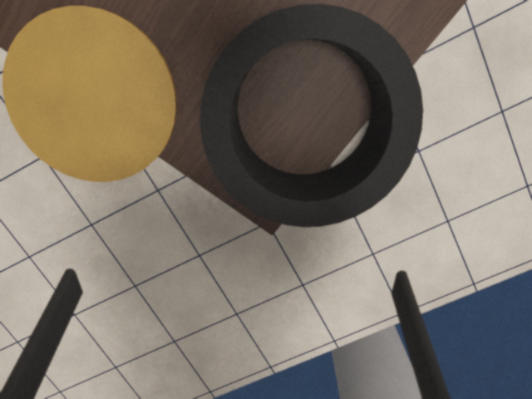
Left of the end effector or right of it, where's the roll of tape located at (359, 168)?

Right.

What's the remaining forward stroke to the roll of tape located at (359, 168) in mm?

103 millimetres.

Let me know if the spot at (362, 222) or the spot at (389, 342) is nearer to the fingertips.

The spot at (362, 222).

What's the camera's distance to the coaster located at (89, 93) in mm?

242 millimetres.

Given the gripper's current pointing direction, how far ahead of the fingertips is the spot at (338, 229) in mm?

119 millimetres.

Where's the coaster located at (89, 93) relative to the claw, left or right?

Left.

